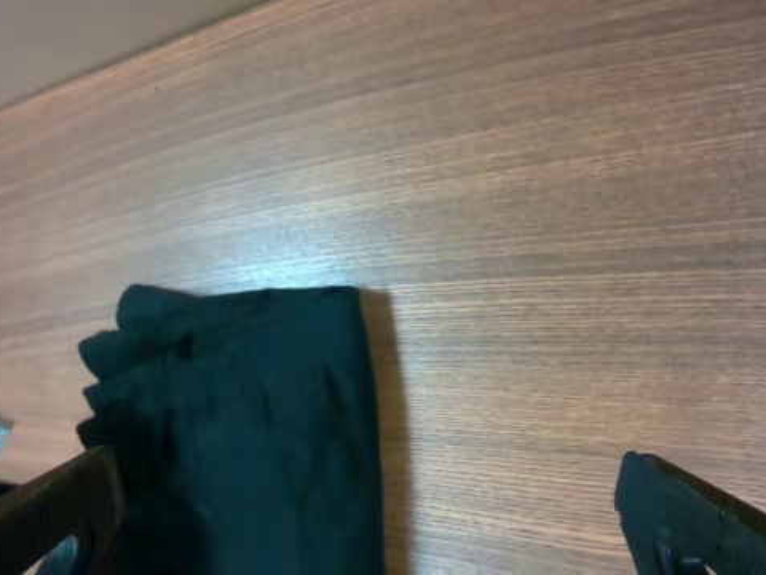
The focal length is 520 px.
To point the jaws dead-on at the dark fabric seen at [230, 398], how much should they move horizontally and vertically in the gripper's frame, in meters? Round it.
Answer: left by 0.11 m; down by 0.17 m
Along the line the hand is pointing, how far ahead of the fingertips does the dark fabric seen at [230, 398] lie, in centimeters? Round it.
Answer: roughly 24 cm
